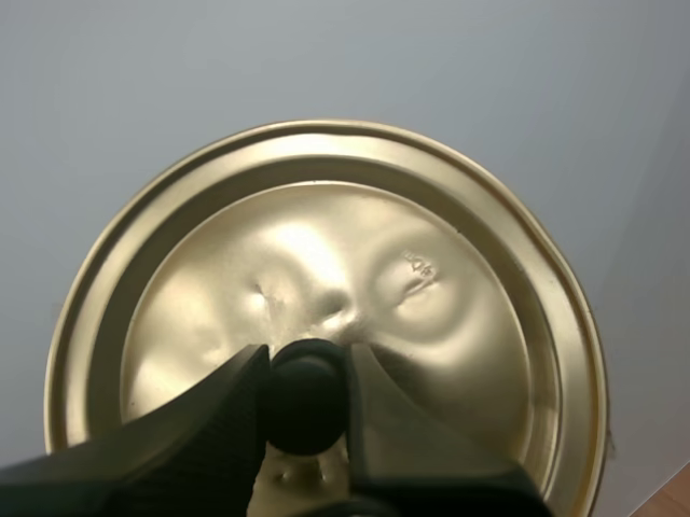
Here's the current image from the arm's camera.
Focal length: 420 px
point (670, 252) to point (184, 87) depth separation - 10.9 cm
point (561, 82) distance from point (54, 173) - 40.1 cm
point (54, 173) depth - 31.1 cm
